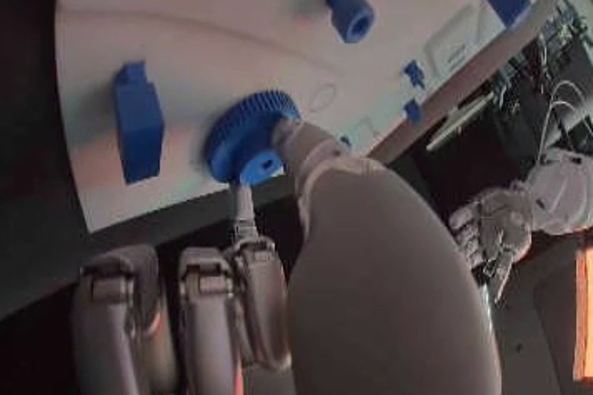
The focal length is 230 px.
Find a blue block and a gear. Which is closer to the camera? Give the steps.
Blue block: at (139, 122), depth ≈ 5.0 cm
Gear: at (249, 137), depth ≈ 12.0 cm
Depths: 5.0 < 12.0
Closer: blue block
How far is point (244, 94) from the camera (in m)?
0.101
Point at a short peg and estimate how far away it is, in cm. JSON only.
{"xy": [347, 12], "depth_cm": 5.9}
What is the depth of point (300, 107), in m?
0.142
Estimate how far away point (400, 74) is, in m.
0.178
